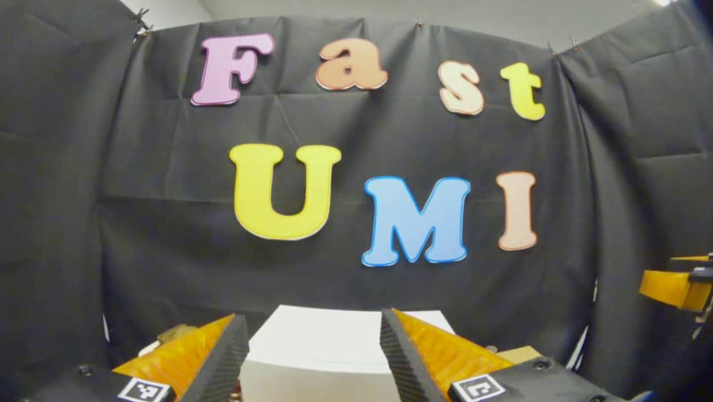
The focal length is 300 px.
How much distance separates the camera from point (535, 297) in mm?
932

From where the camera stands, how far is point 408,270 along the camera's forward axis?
36.13 inches

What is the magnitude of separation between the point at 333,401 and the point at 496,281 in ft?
2.437

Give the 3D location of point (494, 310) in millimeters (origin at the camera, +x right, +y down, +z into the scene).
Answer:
(517, 451, 921)

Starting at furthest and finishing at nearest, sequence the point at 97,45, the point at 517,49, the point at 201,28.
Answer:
the point at 517,49
the point at 201,28
the point at 97,45

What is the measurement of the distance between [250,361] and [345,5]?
2.717 metres

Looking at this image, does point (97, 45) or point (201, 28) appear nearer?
point (97, 45)

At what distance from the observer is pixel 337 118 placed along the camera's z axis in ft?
3.149

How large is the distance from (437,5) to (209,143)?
7.340 ft

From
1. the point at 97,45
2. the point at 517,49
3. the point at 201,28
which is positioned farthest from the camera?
the point at 517,49

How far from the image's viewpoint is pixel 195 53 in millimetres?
922

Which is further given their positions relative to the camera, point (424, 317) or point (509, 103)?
point (509, 103)

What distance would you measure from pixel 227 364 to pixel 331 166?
0.851 metres

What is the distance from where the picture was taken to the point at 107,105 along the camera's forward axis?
0.726 metres

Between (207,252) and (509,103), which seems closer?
(207,252)

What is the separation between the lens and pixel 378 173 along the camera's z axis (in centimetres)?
94.8

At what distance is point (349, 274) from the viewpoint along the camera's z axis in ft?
2.945

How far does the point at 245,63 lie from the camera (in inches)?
37.45

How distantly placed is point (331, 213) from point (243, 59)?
75.5 cm

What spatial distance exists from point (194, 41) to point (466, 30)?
4.028 ft

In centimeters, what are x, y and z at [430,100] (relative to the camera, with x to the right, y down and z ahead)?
(28.3, -41.0, 100.1)

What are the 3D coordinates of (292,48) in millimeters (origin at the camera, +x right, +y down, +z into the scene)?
(-234, -686, 997)

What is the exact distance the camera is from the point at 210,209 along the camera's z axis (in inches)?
32.61
